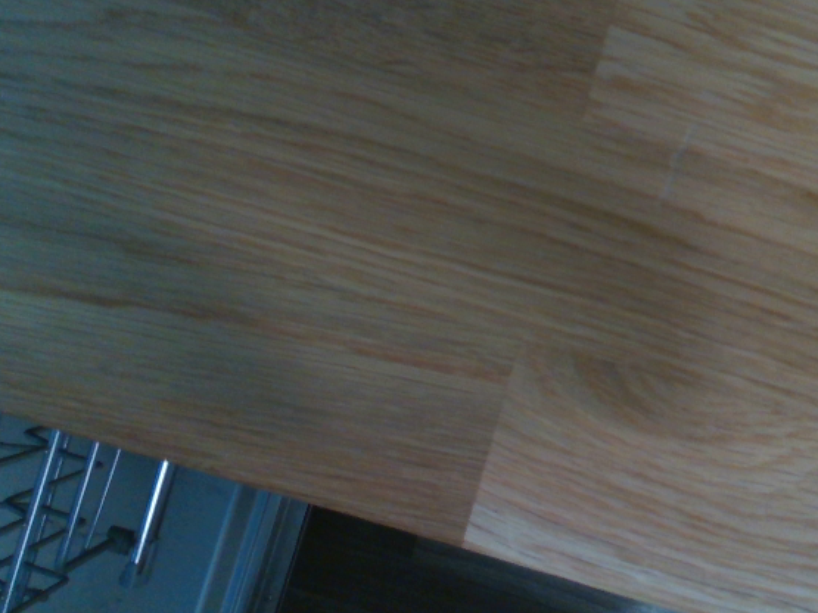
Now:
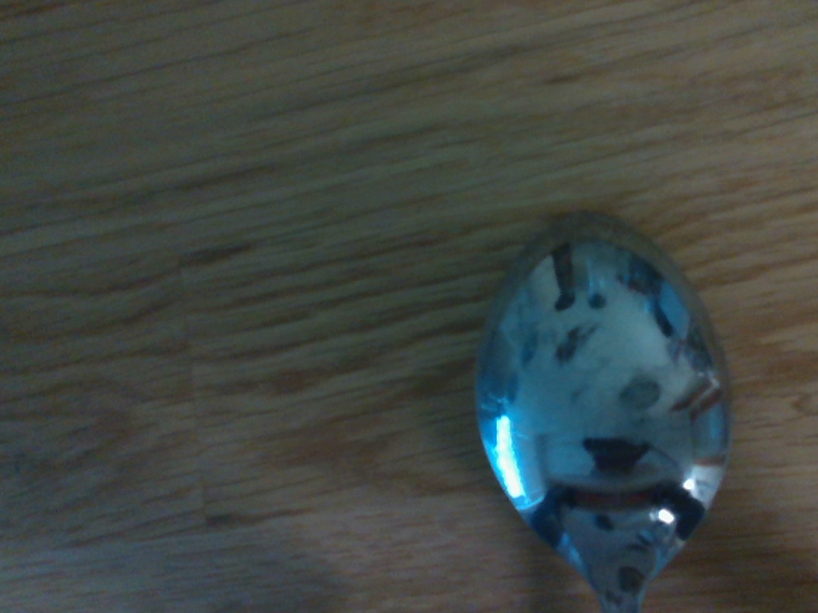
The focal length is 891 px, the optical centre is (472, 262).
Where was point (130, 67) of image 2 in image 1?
out of view
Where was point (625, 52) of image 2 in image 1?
out of view
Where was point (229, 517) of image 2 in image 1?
out of view
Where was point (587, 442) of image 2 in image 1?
out of view
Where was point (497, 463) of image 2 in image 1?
out of view
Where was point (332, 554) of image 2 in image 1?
out of view
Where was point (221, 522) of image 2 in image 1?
out of view
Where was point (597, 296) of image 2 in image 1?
out of view
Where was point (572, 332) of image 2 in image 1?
out of view
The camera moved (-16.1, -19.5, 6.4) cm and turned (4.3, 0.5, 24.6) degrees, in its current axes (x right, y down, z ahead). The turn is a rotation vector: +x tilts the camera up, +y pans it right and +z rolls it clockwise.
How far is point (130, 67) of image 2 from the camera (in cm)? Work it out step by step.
Match in image 1: out of view, so can't triangulate
Estimated depth ≈ 16.9 cm
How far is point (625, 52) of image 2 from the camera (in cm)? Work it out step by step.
Match in image 1: out of view, so can't triangulate
Estimated depth ≈ 16.7 cm
